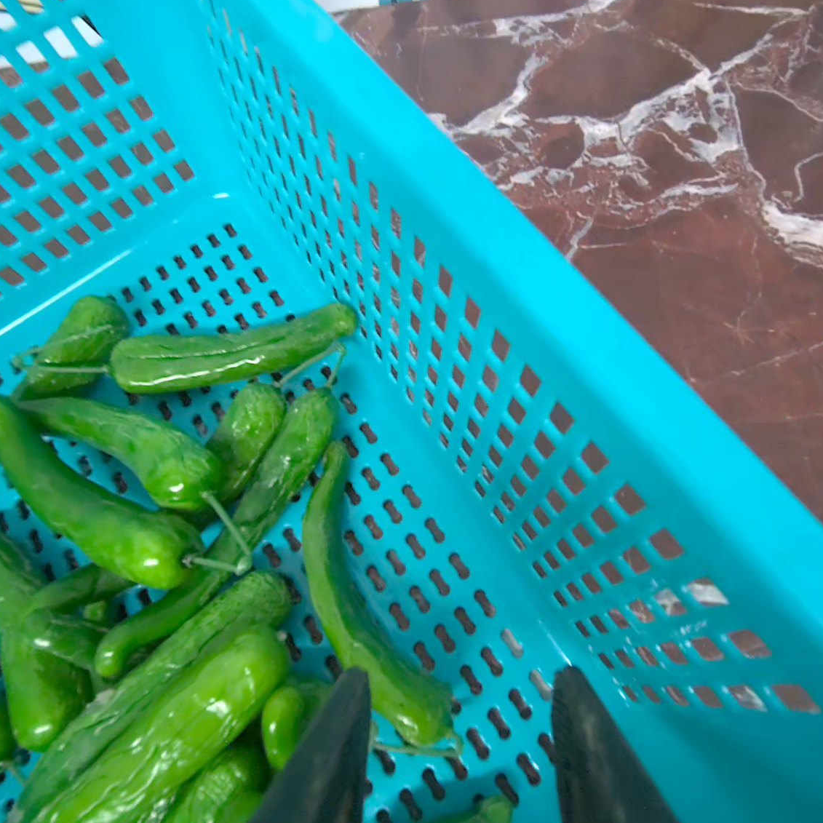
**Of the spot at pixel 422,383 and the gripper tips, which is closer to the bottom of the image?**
The gripper tips.

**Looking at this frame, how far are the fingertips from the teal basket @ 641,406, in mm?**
About 62 millimetres.

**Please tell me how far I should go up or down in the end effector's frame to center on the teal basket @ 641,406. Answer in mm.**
49 millimetres up.

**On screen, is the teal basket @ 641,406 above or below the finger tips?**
Above.

